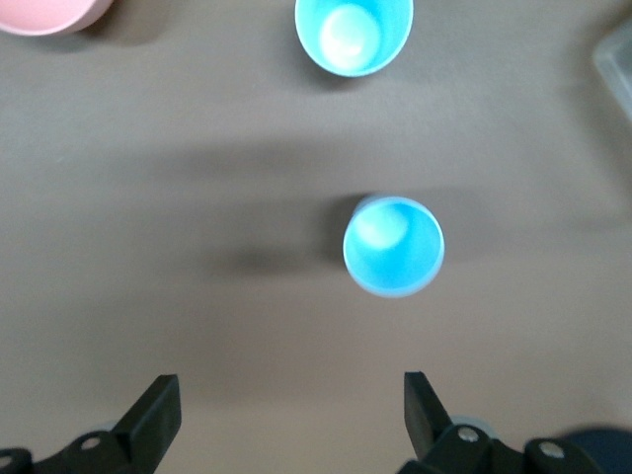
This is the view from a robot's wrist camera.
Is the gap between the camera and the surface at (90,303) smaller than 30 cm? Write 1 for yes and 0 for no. 0
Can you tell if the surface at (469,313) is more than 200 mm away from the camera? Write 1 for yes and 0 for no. 1
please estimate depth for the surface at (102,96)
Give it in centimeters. 35.3 cm.
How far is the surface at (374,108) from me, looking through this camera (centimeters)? 34.5 cm from the camera.
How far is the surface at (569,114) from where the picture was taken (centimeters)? About 33.6 cm.
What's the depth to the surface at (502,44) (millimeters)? About 324 mm from the camera.
